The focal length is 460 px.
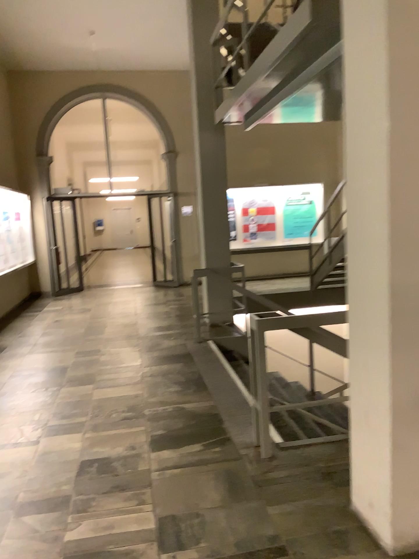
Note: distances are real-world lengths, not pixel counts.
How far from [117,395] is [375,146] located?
3.09 metres

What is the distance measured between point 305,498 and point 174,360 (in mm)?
2659

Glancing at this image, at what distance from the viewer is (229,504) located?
2482mm

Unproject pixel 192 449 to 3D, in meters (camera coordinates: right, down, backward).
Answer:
(-0.11, 1.17, -3.08)

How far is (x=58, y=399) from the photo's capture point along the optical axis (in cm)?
409

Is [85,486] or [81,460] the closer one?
[85,486]

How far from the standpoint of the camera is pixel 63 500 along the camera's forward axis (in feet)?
8.50

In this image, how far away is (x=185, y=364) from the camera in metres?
4.84

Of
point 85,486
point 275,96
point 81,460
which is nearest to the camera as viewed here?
point 85,486

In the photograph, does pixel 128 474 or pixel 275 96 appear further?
pixel 275 96

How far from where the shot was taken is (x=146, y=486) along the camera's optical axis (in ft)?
8.81

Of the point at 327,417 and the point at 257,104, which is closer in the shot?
the point at 327,417

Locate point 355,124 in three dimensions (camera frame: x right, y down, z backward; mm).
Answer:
(614, -621, -1937)

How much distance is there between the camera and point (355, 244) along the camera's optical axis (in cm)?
207

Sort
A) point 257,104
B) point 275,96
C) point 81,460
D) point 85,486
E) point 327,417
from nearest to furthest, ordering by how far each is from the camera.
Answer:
point 85,486, point 81,460, point 327,417, point 275,96, point 257,104

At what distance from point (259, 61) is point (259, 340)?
231cm

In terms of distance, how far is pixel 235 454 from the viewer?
2996 millimetres

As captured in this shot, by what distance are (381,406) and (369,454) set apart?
0.25 metres

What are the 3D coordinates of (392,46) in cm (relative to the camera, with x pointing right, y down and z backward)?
(73, -91, -185)

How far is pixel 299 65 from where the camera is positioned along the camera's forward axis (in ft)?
11.3

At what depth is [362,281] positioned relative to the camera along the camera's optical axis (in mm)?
2078

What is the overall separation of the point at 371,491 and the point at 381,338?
2.39ft

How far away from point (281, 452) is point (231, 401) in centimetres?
89
